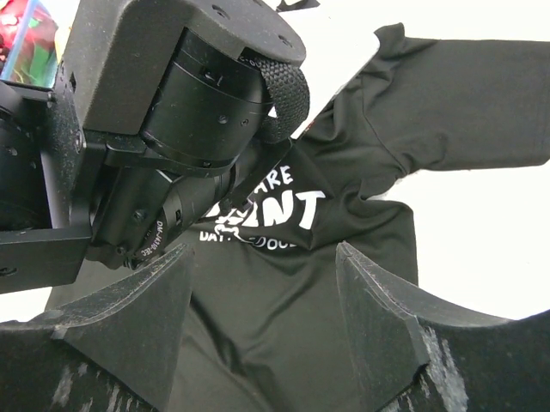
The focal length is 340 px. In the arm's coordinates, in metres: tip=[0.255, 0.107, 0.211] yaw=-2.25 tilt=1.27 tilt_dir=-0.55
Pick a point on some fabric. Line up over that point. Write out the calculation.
Fabric: pixel (434, 105)
Spot straight below the gripper: (346, 297)
Gap right in the picture ≈ 0.106 m
Gap up in the picture ≈ 0.186 m
Picture right, in the arm's axes = (cos(yaw), sin(yaw)) = (cos(-2.25), sin(-2.25)) = (-0.628, -0.778)
Picture up, in the arm's axes = (-sin(yaw), cos(yaw)) = (0.778, -0.628)
Move = gap right * picture right + gap up * picture up = 0.106 * (-0.628, -0.778) + 0.186 * (0.778, -0.628) = (0.078, -0.199) m
New position = tip + move = (0.255, 0.107) + (0.078, -0.199) = (0.333, -0.092) m
Length of the move = sqrt(0.078^2 + (-0.199)^2) = 0.214 m
Lined up before moving (within 0.02 m)? 0.214 >= 0.02, so no
